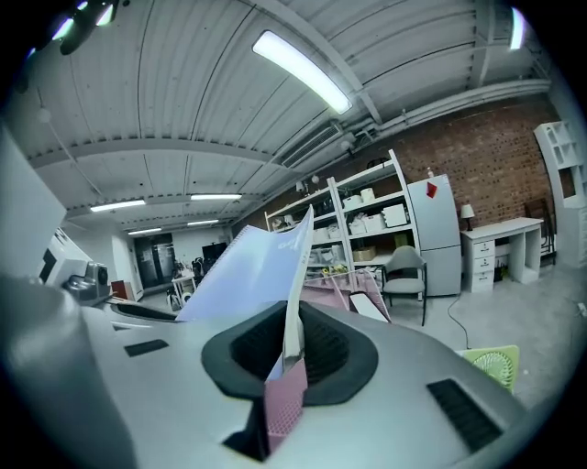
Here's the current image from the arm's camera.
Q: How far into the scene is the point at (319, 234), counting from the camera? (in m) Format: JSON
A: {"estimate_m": 2.41}
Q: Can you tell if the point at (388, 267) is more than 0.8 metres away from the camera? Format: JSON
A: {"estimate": true}
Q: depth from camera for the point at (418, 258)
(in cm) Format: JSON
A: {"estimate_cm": 122}
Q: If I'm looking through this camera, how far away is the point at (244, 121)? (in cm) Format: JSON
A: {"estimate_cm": 155}
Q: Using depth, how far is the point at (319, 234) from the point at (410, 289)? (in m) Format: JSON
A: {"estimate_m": 1.60}
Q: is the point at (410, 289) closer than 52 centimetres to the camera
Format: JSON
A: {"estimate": false}
